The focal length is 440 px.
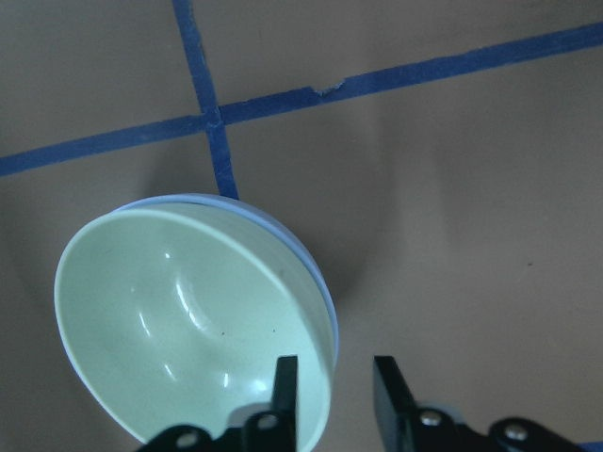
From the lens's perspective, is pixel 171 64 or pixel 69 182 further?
pixel 69 182

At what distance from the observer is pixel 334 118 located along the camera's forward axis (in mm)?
222

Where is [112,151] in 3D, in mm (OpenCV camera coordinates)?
(-105, -41, 241)

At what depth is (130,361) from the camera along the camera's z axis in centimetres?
23.3

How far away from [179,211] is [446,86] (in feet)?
0.454

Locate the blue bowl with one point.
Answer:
[236, 204]

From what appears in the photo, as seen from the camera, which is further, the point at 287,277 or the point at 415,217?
the point at 415,217

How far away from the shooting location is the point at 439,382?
0.861 feet

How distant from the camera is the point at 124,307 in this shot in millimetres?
232

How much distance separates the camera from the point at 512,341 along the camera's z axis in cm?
24.9

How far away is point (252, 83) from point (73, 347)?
0.522 feet

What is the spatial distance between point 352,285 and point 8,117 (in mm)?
213

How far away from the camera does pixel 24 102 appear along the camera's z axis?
23.8 cm

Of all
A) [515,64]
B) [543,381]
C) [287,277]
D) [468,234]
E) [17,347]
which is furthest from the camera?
[17,347]

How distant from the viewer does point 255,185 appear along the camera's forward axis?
23.7 cm

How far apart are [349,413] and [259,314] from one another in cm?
9.4

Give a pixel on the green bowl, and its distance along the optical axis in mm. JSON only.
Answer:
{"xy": [178, 320], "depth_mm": 246}

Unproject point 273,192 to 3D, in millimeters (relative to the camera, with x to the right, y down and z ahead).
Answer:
(-16, -18, 237)

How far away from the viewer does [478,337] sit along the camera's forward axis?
250 millimetres
